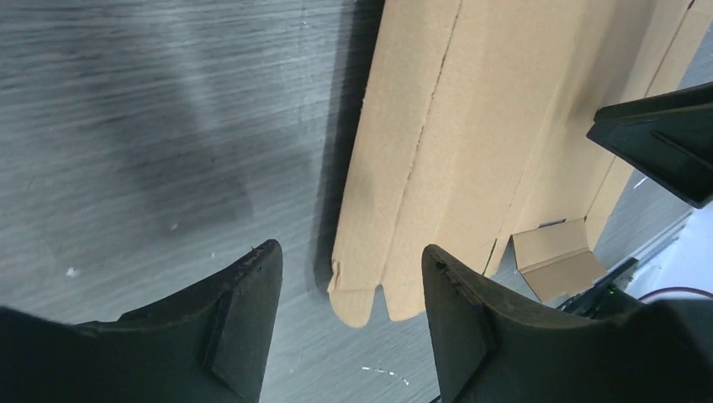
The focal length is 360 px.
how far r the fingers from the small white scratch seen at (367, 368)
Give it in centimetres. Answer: About 16.6 centimetres.
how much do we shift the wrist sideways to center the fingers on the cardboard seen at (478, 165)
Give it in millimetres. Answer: That's 82 millimetres to the right.
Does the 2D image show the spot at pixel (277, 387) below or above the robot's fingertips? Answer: The spot at pixel (277, 387) appears below the robot's fingertips in the 2D image.
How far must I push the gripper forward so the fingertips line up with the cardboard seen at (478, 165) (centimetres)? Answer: I'd say 8.7 centimetres.
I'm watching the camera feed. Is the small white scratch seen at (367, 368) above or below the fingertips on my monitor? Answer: In the picture, the small white scratch seen at (367, 368) is below the fingertips.
